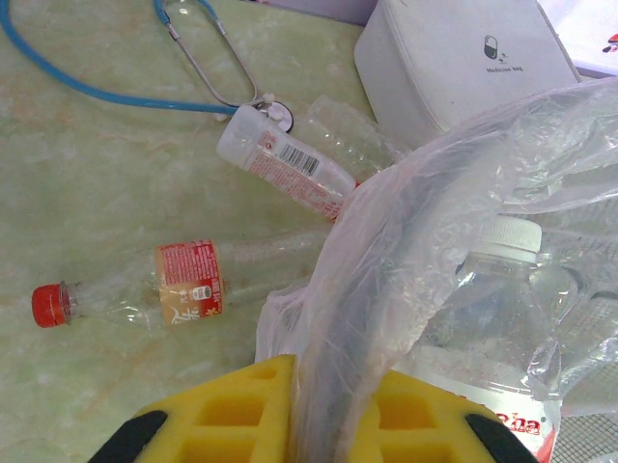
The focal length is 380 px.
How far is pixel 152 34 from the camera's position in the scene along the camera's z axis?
414 mm

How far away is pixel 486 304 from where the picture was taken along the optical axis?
0.574 feet

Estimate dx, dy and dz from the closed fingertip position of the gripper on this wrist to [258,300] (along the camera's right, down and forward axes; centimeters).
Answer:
(-4.8, 3.4, 25.3)

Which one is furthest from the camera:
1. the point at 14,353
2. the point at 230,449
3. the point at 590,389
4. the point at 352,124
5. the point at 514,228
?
the point at 352,124

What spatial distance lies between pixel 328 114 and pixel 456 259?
1.308 feet

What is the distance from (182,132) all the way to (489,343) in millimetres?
336

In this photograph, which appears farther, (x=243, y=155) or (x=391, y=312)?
(x=243, y=155)

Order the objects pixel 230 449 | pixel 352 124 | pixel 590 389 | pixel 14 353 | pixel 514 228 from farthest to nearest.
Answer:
pixel 352 124 → pixel 14 353 → pixel 590 389 → pixel 514 228 → pixel 230 449

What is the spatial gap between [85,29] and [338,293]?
456 mm

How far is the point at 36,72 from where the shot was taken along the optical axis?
36.0cm

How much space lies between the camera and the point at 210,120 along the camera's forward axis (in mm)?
400

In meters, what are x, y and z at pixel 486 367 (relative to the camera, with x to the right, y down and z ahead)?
(0.077, 0.059, 0.163)

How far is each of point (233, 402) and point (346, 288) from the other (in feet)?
0.099

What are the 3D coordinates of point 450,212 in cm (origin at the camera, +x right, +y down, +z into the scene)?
(2.9, -0.4, 7.7)

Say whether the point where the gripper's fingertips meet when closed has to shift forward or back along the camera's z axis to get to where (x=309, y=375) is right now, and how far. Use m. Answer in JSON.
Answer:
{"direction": "back", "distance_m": 0.024}

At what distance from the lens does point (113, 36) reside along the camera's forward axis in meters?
0.399

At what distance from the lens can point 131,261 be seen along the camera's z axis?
0.326m

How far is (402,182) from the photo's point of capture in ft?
0.275

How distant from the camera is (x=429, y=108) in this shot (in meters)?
0.379

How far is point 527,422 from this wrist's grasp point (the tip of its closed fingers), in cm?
11.7

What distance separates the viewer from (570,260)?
0.176 metres

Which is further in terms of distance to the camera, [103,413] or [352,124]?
[352,124]

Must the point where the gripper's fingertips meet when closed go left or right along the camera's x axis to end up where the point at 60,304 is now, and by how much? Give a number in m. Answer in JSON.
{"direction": "left", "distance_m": 0.176}

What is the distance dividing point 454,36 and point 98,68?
1.266ft

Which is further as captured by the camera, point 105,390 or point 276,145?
point 276,145

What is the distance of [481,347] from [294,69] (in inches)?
15.49

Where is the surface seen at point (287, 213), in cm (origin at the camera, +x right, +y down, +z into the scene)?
(-2.2, -1.8, 38.9)
